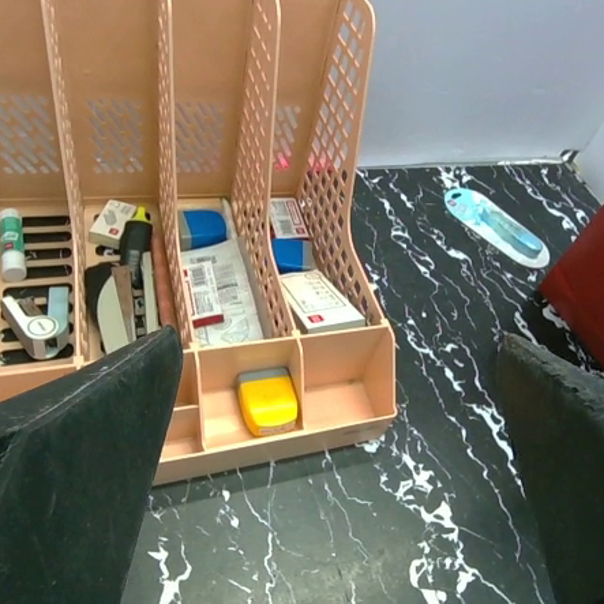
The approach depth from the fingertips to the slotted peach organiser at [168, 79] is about 0.298 m.
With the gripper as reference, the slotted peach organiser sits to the left.
